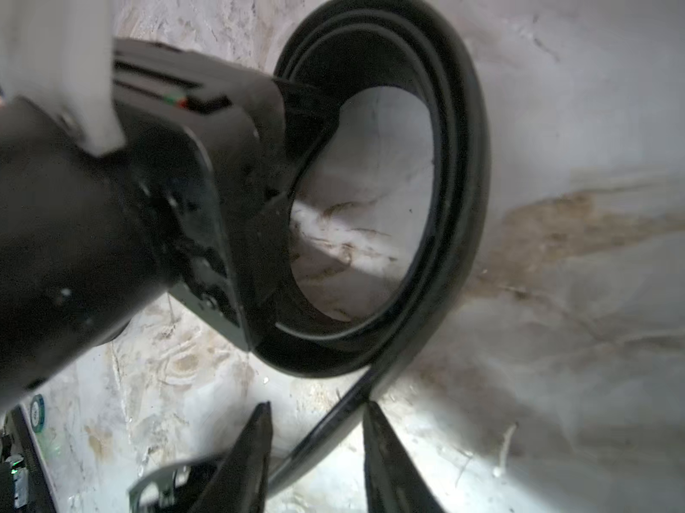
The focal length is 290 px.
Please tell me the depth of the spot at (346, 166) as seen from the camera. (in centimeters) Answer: Roughly 14.3 centimeters
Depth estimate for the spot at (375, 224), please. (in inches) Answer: Roughly 5.3 inches
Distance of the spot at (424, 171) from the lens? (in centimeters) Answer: Roughly 12.5 centimeters
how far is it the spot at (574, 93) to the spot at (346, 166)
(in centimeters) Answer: Roughly 8.6 centimeters
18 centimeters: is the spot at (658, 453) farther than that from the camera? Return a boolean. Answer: False
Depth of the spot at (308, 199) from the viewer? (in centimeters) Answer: Roughly 15.2 centimeters
